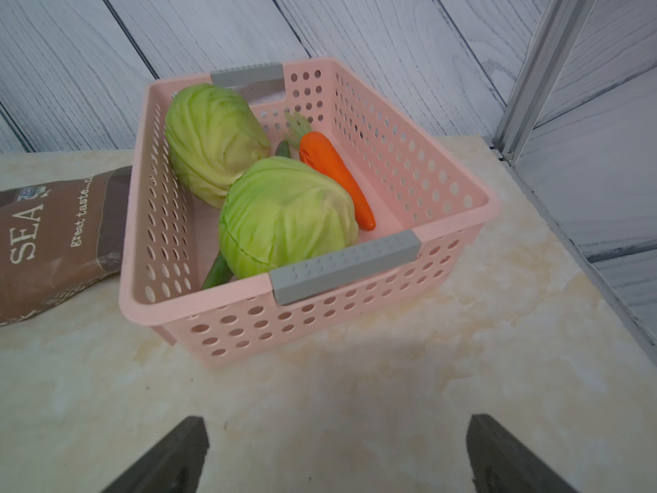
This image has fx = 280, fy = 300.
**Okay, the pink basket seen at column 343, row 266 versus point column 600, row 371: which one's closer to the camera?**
The closer one is the pink basket seen at column 343, row 266.

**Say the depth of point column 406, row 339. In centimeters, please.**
It's 19.3 cm away.

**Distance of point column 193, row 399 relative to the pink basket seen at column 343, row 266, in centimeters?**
About 12.7 cm, straight-line.

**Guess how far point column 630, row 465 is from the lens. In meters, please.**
Point column 630, row 465 sits about 0.142 m away.

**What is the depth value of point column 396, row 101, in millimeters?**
About 379 mm.

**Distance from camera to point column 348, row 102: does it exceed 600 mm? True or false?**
false

